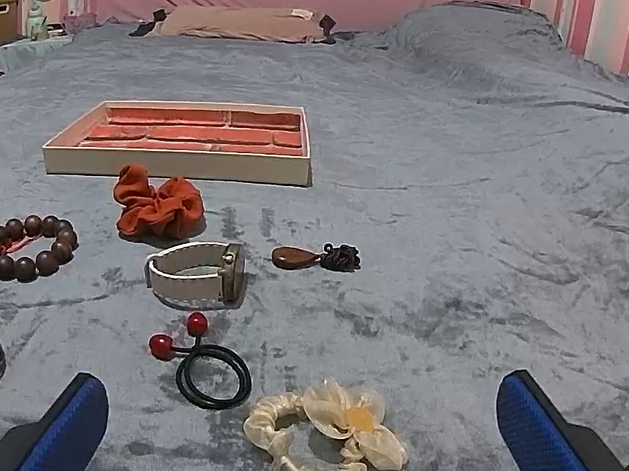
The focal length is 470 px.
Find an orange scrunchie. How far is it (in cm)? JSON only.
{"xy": [157, 212], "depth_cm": 40.1}
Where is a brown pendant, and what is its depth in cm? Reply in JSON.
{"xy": [298, 257], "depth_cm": 40.5}
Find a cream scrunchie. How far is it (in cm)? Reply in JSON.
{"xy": [328, 439], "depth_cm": 25.5}
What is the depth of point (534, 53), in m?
1.40
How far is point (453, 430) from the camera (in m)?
0.27
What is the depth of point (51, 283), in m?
0.35
